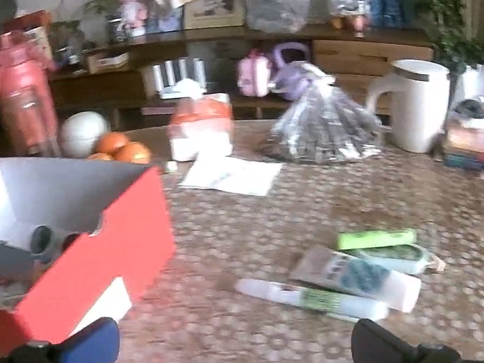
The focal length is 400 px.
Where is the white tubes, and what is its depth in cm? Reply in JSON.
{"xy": [313, 296], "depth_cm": 35.3}
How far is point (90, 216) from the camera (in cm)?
46.9
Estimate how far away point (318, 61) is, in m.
1.551
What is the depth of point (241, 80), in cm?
173.5
